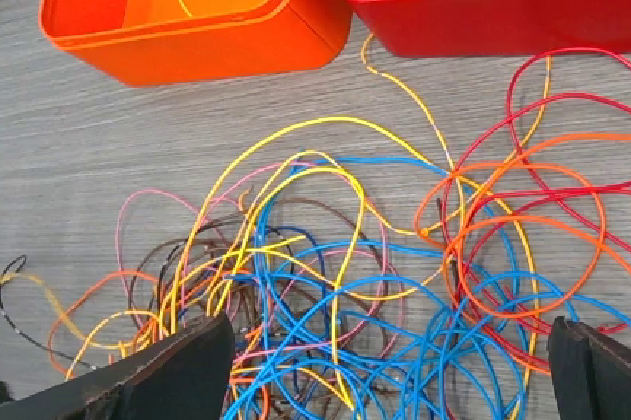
<question>For a person standing where the camera is and facing the same way, which hand, right or left, is farther from the orange tray near (112,13)?</question>
<answer>right</answer>
<question>If a pan meant to centre the orange tray near (112,13) went the right way but far too far, which edge of the view would the orange tray near (112,13) drift toward, right or left?</question>
<answer>right</answer>
